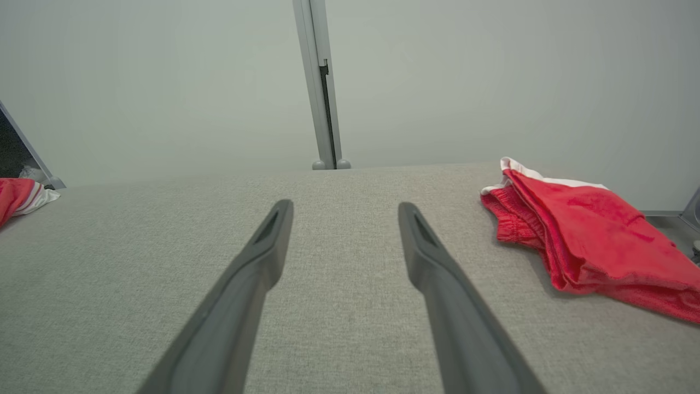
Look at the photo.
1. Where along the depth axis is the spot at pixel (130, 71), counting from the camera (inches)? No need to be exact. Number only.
26
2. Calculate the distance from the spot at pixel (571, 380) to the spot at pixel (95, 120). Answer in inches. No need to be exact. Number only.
44
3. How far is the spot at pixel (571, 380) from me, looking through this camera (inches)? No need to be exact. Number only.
7
